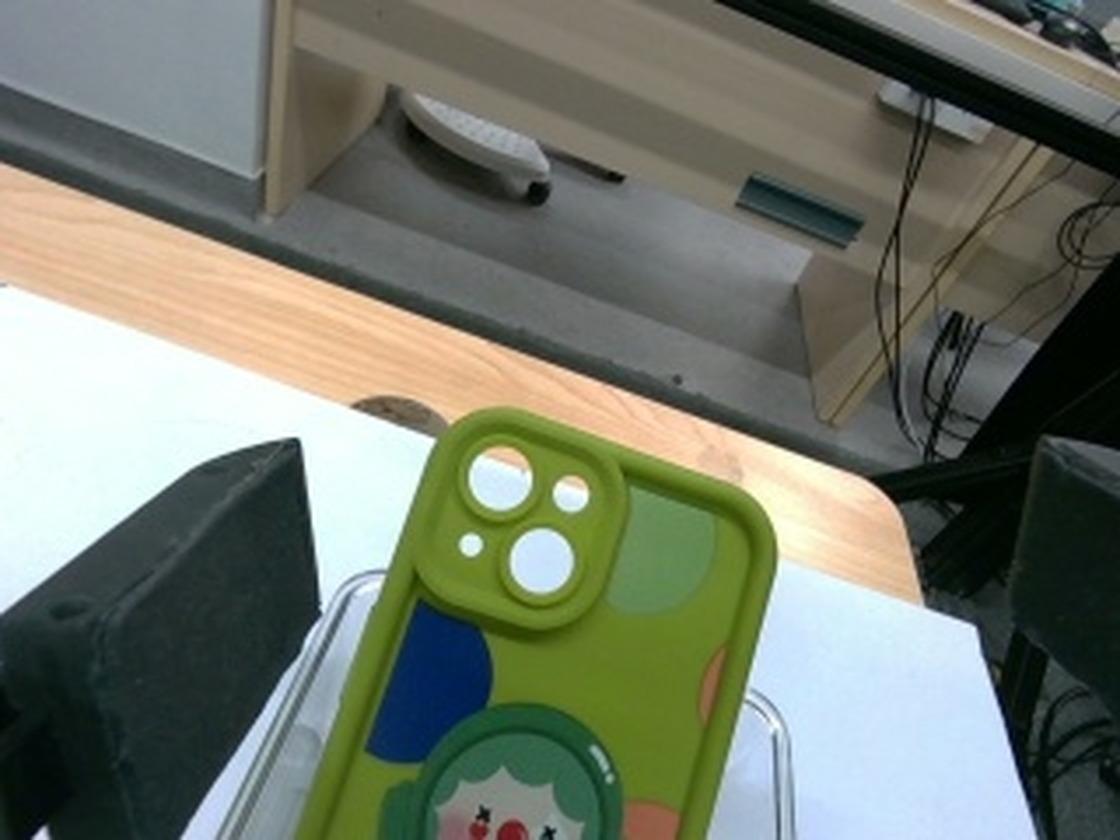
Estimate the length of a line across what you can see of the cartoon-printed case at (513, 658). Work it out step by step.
Actual size ≈ 7.5 cm
Opposite edges: (373, 612), (732, 732)
Size in the image = √((732 - 373)² + (732 - 612)²) = 379 px
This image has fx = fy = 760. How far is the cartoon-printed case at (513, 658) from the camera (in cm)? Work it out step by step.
Distance = focal length × actual size / size in the image = 760 × 7.5 / 379 = 15.0 cm
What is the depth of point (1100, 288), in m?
1.014
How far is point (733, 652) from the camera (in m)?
0.157
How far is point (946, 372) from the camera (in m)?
1.648
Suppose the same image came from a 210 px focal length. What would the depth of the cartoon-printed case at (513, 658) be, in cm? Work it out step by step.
Distance = focal length × actual size / size in the image = 210 × 7.5 / 379 = 4.2 cm
